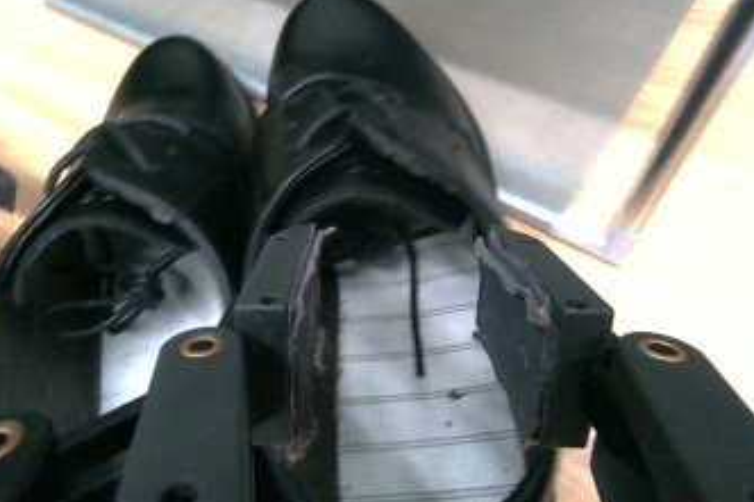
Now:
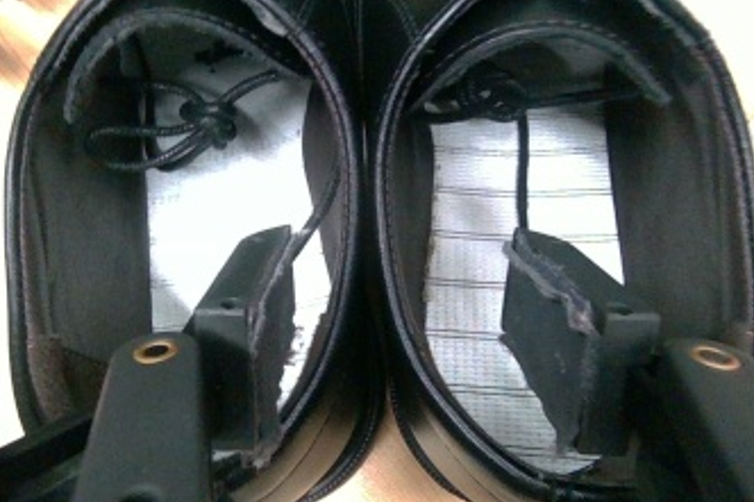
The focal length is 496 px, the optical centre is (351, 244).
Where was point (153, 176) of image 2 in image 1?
[108, 341]
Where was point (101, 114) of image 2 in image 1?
[54, 295]
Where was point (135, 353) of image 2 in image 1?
on the gripper
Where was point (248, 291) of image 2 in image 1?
on the gripper
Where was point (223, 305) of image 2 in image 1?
on the gripper
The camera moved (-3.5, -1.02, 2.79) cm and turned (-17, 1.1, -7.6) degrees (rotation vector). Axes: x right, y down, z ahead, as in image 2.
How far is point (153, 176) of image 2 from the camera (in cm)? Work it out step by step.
In image 1: (108, 341)
Lens distortion: small
Corrected for the turn = (108, 341) rotated by (17, -1.1, 7.6) degrees = (96, 159)
Shift in x = 96 - 153 = -57 px
Pixels from centre = 96 - 351 = -255 px
Depth = (focal length × move right - pixels from centre × move ahead) / shift = (496 × (-3.5) - (-255) × 2.79) / (-57) = (-1736 - (-711.45)) / (-57) = -1024.55 / (-57) = 18.0 cm
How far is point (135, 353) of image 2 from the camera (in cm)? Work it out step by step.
In image 1: it moves with the camera, so can't triangulate
Depth by eye ≈ 6.7 cm
